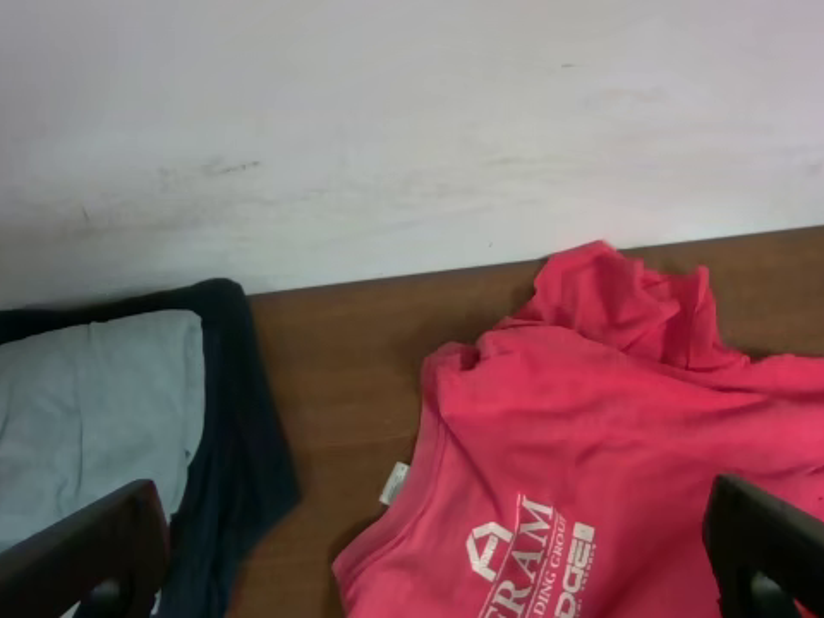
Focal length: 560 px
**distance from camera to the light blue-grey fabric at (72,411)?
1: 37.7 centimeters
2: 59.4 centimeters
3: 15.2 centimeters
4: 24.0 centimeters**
1: 37.7 centimeters

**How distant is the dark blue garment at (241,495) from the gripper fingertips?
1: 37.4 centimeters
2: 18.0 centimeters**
1: 37.4 centimeters

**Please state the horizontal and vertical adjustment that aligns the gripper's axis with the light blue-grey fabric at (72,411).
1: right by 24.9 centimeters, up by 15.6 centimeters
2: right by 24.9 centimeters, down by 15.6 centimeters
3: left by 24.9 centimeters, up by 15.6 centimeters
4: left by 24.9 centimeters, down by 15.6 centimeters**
4: left by 24.9 centimeters, down by 15.6 centimeters

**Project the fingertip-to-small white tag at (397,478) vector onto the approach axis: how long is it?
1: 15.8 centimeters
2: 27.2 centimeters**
2: 27.2 centimeters

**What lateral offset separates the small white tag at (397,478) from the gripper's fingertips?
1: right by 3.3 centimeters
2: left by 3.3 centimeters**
2: left by 3.3 centimeters

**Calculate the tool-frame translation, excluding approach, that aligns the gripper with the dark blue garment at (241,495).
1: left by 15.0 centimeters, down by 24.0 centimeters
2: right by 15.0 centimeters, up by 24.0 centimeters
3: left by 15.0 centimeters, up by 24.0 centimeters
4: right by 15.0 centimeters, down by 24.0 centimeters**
1: left by 15.0 centimeters, down by 24.0 centimeters

